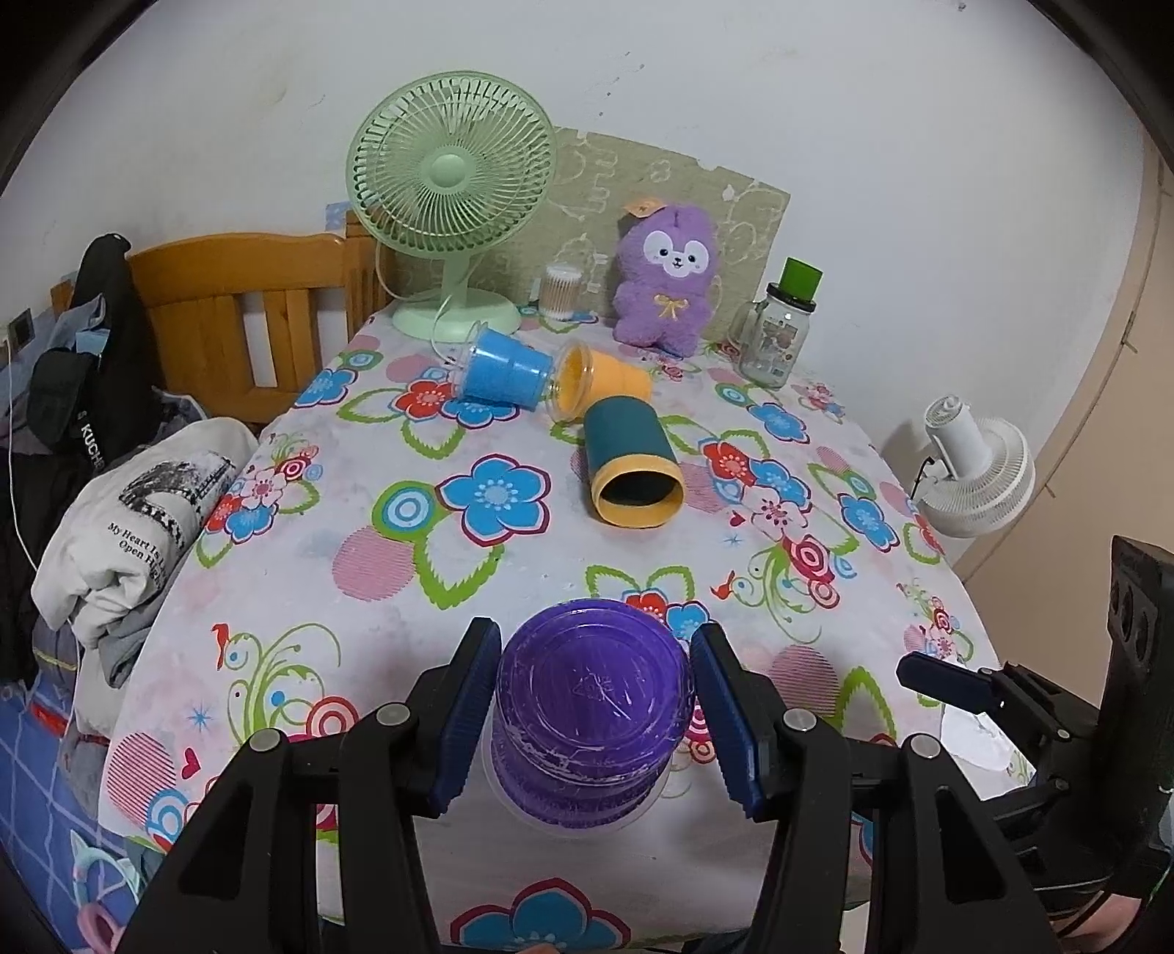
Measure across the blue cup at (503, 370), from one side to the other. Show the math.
Physical size ≈ 6.4 cm
Edges: (489, 403), (516, 340)
Size in pixels = sqrt((516 - 489)^2 + (403 - 340)^2) = 69 px
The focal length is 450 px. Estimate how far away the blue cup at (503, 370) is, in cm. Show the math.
Depth = focal length * physical size / size in pixels = 450 * 6.4 / 69 = 41.7 cm
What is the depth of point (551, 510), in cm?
33.3
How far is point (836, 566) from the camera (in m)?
0.350
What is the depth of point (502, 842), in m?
0.166
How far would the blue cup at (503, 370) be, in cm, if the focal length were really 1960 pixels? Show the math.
Depth = focal length * physical size / size in pixels = 1960 * 6.4 / 69 = 181.8 cm
